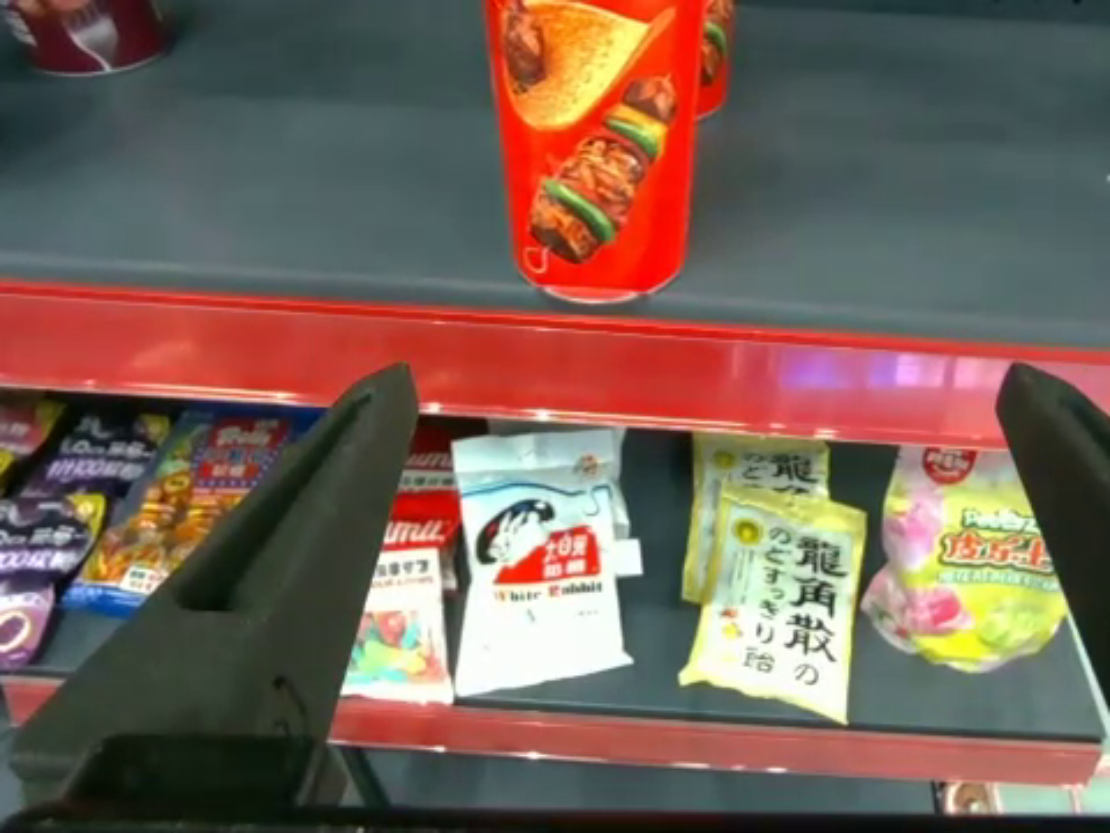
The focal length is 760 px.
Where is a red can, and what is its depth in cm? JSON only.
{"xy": [593, 59], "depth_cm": 20.4}
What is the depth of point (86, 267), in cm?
28.0
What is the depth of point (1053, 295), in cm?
28.7
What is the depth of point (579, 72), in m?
0.207
